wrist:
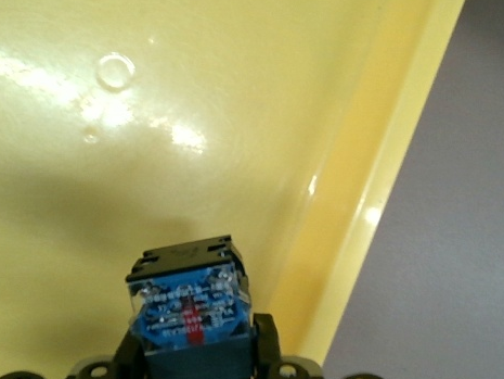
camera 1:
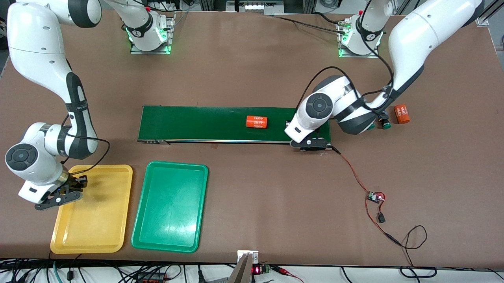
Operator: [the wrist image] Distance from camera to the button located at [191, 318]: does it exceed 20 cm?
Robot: no
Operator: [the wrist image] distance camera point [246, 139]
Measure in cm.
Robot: 20.2
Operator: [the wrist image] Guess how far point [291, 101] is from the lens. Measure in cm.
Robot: 20.7
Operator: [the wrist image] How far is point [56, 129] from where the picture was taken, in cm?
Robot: 17.6
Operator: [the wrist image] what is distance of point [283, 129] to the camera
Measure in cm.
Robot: 20.8
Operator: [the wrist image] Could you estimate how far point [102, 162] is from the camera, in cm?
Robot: 18.2
